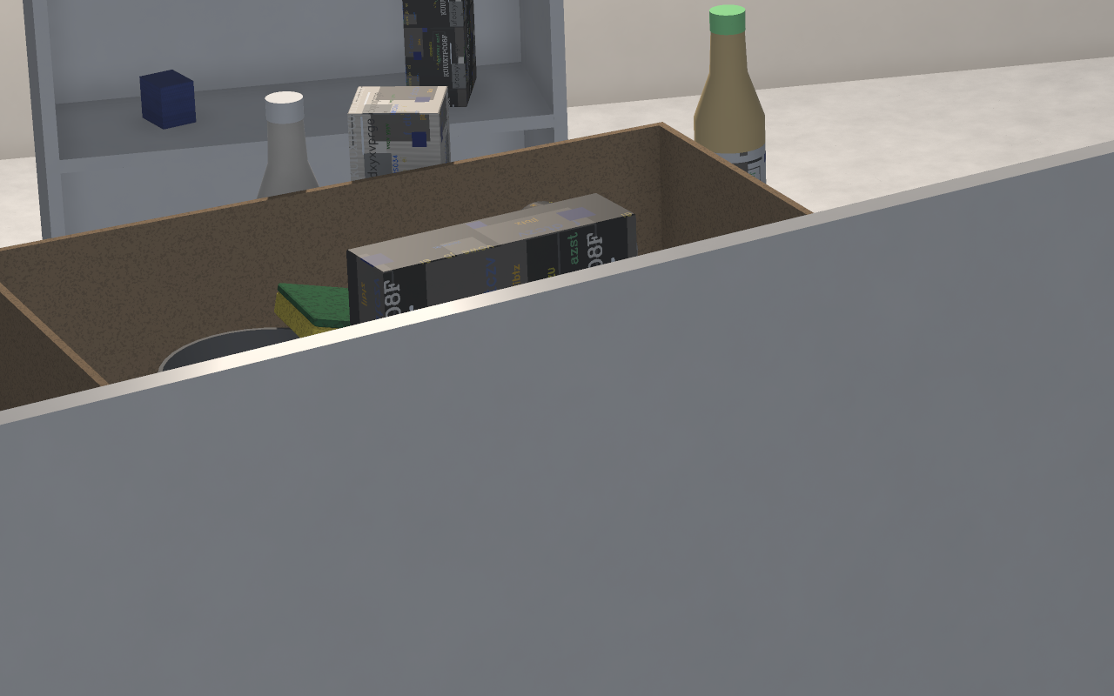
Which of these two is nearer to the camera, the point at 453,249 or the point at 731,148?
the point at 453,249

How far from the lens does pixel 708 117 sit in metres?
3.59

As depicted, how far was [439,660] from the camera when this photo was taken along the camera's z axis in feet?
9.22

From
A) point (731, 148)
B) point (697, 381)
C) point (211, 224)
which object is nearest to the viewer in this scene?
point (697, 381)

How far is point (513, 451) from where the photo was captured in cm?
278.8

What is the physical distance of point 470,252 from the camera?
2.85 meters

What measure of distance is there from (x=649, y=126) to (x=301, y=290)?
406 millimetres

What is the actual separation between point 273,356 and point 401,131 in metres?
0.77

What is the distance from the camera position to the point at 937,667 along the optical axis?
3039 millimetres

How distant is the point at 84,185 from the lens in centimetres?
469.2

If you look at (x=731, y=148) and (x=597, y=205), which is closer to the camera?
(x=597, y=205)

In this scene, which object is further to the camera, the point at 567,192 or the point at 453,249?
the point at 567,192

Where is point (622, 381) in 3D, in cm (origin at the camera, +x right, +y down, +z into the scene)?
(4.3, 2.2, 281.7)

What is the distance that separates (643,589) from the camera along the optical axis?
287.9cm

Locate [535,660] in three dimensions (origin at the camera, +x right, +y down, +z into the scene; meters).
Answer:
(-0.014, 0.207, 2.851)

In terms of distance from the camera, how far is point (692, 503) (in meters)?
2.88

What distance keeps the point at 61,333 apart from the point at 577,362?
2.160ft

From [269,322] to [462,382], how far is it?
668 millimetres

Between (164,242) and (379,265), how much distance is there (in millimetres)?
532

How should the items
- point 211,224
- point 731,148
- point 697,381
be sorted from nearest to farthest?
1. point 697,381
2. point 211,224
3. point 731,148

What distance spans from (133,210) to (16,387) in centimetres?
152.2

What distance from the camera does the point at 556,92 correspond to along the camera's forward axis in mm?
4556

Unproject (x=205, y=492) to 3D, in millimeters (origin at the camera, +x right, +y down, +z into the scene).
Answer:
(-219, 90, 2676)
